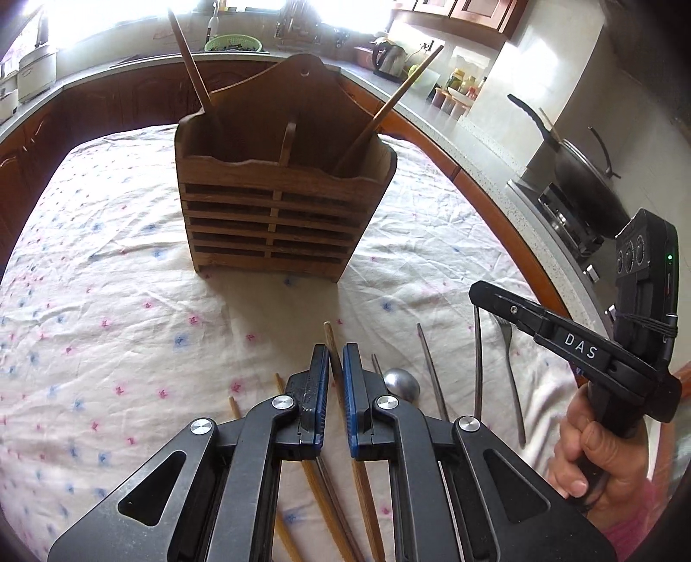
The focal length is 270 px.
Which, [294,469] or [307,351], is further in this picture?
[307,351]

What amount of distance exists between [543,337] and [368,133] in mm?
194

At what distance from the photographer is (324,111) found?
0.590 ft

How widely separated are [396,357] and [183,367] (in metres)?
0.18

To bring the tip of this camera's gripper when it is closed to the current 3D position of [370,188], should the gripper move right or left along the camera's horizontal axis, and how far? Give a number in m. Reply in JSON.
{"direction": "right", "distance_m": 0.027}

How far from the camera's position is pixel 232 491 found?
39 millimetres

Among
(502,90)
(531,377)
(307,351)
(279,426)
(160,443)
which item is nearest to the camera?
(279,426)

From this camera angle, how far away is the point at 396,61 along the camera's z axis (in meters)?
1.04

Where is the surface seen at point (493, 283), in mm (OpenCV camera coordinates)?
(238, -1, 343)

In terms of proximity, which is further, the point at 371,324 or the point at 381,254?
the point at 381,254

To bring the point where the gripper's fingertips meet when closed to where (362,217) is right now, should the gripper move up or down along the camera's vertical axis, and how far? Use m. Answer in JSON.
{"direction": "up", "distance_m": 0.086}

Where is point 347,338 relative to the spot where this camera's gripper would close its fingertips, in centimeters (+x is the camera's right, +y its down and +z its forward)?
(1.4, 1.3, 10.0)

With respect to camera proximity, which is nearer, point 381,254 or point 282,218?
point 282,218

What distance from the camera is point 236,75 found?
2.897ft

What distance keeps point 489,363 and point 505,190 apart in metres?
0.44

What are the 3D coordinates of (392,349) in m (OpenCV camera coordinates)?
(0.055, 0.061, 0.236)

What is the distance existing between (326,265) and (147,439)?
0.21m

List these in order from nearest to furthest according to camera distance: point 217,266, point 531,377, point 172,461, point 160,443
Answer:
point 172,461 < point 160,443 < point 217,266 < point 531,377

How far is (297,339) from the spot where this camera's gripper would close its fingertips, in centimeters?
9.2

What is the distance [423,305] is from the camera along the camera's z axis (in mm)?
279

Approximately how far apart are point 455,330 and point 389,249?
4.89 inches

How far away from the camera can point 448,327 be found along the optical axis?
271 millimetres

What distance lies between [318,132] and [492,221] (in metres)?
0.48

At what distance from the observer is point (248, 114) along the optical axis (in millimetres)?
170

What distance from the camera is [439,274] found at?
12.52 inches

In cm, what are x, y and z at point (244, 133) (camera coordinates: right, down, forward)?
(-7.0, -11.9, 17.9)

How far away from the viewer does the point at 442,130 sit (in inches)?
24.81
